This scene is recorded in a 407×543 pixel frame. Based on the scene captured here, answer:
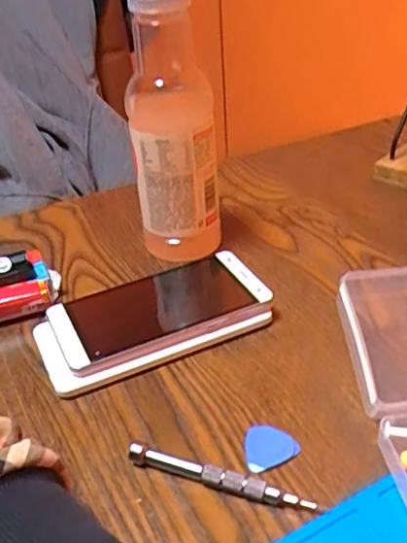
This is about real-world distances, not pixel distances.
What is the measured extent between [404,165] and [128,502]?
1.412 feet

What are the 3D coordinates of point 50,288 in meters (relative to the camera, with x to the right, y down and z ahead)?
(-0.114, 0.013, 0.435)

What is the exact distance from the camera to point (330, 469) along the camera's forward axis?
0.30 meters

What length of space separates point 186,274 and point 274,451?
206 millimetres

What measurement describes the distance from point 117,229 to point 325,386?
262mm

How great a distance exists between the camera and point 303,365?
362mm

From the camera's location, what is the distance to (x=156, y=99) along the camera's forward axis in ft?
1.40

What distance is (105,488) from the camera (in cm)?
29.7

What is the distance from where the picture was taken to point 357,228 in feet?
1.65

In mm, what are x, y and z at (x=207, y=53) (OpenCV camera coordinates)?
(8, -411, 1129)

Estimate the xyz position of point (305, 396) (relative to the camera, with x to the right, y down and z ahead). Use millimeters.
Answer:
(61, 75, 341)

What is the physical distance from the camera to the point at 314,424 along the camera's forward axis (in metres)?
0.32

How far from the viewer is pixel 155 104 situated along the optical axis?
427 mm

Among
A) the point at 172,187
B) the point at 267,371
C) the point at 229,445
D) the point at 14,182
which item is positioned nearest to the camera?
the point at 229,445

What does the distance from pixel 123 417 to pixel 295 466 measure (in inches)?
4.11

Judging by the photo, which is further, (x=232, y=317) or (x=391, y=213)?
(x=391, y=213)

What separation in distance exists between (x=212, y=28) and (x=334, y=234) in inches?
28.95

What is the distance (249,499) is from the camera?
28.1 centimetres

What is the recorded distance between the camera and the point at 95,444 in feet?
1.05

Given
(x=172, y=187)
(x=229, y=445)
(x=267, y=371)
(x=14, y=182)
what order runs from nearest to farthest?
(x=229, y=445) → (x=267, y=371) → (x=172, y=187) → (x=14, y=182)

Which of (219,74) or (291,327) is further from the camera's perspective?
(219,74)

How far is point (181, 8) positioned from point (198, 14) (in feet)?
2.36

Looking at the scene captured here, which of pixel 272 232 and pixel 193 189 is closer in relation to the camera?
pixel 193 189
